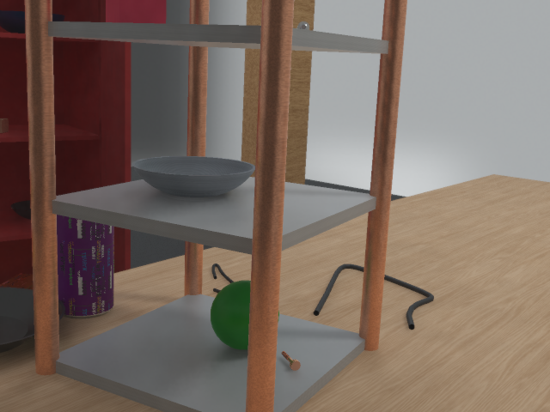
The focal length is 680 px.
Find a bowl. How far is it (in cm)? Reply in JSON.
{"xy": [193, 167], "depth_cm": 69.8}
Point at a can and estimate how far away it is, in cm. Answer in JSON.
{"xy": [85, 267], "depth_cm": 73.6}
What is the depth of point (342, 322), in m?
0.777
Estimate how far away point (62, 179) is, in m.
2.209
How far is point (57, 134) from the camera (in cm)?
191.0
